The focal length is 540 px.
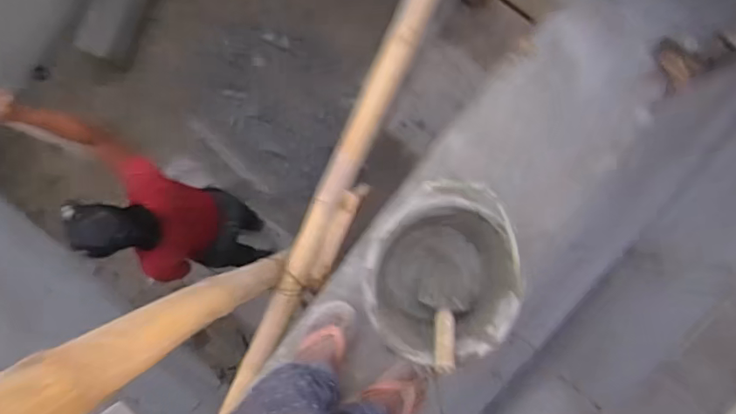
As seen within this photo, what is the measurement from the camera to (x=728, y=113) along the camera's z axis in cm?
136.4

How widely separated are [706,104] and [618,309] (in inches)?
25.97

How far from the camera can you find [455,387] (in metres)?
1.539

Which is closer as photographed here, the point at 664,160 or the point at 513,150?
the point at 513,150

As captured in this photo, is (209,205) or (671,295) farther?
(209,205)

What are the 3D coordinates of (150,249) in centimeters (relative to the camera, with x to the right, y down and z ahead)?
(-78.7, 15.4, 188.3)

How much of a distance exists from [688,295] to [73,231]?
1651mm

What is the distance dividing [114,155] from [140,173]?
0.337 ft

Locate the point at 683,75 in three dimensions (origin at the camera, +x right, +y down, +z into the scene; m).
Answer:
(0.669, -0.277, 1.220)

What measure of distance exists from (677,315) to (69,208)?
1.831m

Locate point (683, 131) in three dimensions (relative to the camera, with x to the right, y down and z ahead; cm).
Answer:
(79.9, -18.8, 144.8)

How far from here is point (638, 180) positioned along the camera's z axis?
146.1 cm

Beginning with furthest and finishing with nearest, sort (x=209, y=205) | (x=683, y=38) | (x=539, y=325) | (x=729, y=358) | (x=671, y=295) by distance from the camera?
(x=209, y=205)
(x=539, y=325)
(x=683, y=38)
(x=671, y=295)
(x=729, y=358)

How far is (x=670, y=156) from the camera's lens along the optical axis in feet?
4.710

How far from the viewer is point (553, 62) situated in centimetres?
113.6

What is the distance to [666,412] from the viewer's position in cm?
75.3

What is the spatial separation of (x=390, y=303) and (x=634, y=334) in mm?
465

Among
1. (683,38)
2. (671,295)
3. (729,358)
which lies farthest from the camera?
(683,38)

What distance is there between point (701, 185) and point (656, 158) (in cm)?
27.4

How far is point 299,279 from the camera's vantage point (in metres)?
1.292

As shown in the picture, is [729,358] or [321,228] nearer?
[729,358]

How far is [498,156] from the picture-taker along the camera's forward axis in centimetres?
118.5

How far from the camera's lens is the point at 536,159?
1.186 m
